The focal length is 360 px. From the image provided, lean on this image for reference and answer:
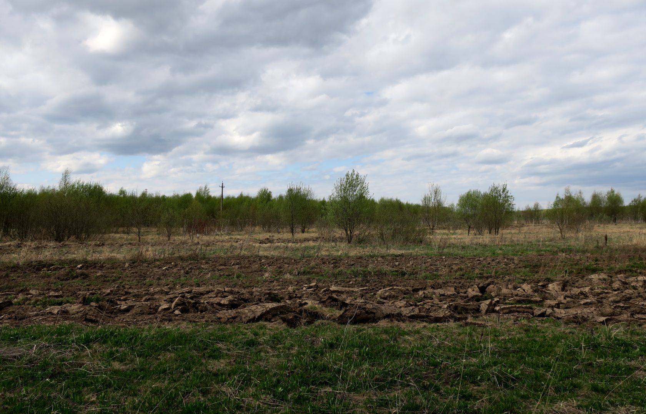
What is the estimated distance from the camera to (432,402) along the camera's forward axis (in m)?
4.02

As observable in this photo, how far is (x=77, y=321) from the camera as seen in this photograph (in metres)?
6.65

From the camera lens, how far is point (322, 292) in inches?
375

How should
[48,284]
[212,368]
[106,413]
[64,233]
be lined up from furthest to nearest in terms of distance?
[64,233]
[48,284]
[212,368]
[106,413]

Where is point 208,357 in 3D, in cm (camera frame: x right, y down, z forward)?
(-164, 215, 512)

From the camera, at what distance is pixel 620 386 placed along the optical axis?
438 cm

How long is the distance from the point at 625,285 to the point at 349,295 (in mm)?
7992

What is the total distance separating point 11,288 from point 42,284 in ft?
2.25

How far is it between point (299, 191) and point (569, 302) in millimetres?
27097

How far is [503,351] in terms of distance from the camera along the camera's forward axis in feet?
17.6

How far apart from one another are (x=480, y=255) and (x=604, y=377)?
43.2 ft

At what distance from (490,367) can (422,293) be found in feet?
15.6

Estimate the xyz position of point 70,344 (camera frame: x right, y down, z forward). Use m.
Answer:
(-3.72, 2.02, 5.25)

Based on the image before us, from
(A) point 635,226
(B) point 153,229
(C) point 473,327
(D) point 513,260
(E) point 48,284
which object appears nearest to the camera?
(C) point 473,327

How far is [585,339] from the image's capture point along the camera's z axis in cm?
579

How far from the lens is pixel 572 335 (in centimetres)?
607

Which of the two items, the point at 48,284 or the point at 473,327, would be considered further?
the point at 48,284

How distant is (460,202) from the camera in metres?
44.3

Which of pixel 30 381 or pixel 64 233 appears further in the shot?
pixel 64 233

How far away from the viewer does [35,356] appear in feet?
15.7

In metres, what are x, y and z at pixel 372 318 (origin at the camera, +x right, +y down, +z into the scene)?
(1.00, 2.25, 7.19)

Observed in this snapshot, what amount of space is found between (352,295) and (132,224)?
30629mm

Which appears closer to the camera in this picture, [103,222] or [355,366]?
[355,366]
